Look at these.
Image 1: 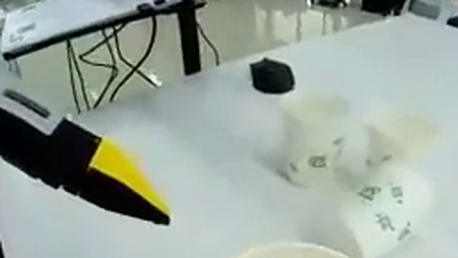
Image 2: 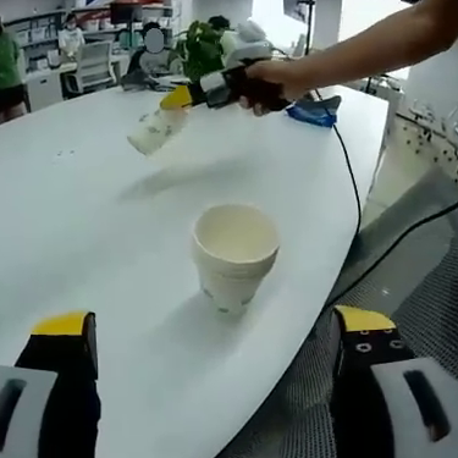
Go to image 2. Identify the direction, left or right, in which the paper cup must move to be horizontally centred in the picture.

right

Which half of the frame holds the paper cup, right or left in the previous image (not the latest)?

right

